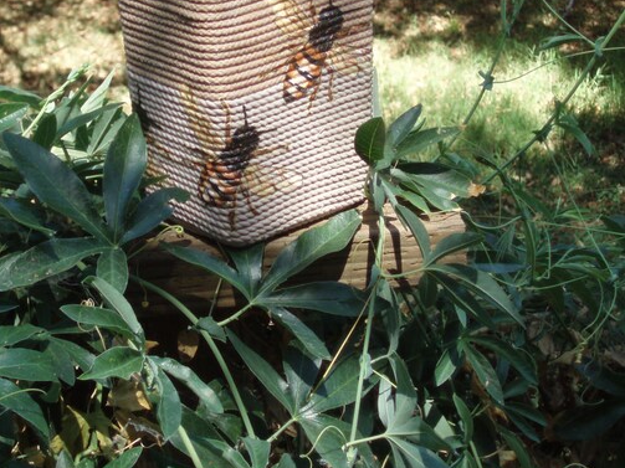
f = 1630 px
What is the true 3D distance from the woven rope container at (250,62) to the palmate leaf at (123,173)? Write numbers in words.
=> Fifteen centimetres.
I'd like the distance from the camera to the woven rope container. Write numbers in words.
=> One hundred thirty-six centimetres.
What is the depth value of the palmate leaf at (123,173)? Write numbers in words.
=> One hundred twenty-nine centimetres.
